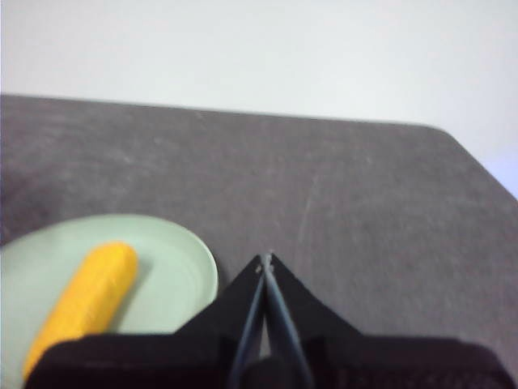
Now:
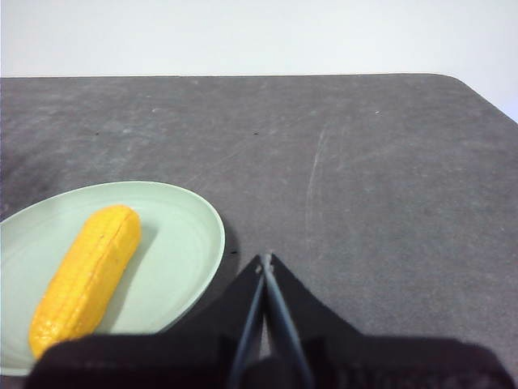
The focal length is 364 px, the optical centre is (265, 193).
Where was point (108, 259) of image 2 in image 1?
[104, 296]
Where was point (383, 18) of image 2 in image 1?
[380, 71]
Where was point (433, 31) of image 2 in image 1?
[426, 86]
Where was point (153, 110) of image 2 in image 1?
[156, 141]
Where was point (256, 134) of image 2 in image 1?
[253, 173]
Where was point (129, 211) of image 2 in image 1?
[126, 246]
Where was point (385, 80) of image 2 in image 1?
[379, 128]
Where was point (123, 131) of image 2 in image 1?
[125, 161]
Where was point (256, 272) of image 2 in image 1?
on the gripper
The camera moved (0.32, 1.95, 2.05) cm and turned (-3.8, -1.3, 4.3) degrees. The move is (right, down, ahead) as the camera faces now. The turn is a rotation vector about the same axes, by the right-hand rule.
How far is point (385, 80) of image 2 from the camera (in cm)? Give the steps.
In image 1: (379, 128)
Lens distortion: small
Corrected for the turn = (379, 128) rotated by (3.8, 1.3, -4.3) degrees = (384, 93)
Disparity in y = 93 - 80 = 13 px
Pixels from centre = 93 - 193 = -100 px
Depth = (focal length * move down - pixels from centre * move ahead) / disparity = (364 * 1.95 - (-100) * 2.05) / 13 = (709.8 - (-205)) / 13 = 914.8 / 13 = 70.4 cm
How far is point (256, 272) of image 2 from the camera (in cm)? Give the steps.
In image 1: it moves with the camera, so can't triangulate
Depth by eye: about 11.2 cm
